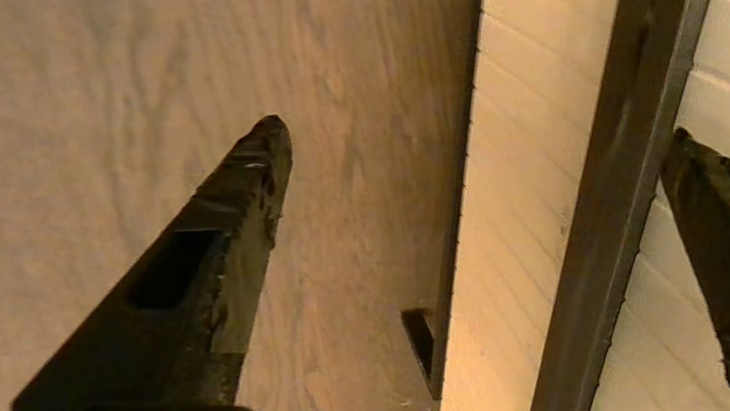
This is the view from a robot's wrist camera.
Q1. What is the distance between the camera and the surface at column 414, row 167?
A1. 47.3 centimeters

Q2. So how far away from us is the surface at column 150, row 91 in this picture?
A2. 39.1 centimeters

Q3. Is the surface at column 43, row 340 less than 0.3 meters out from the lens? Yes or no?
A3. no

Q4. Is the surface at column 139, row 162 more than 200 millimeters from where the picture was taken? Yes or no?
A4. yes

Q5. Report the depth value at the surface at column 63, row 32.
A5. 36.2 centimeters

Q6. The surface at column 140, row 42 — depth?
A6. 37.6 centimeters

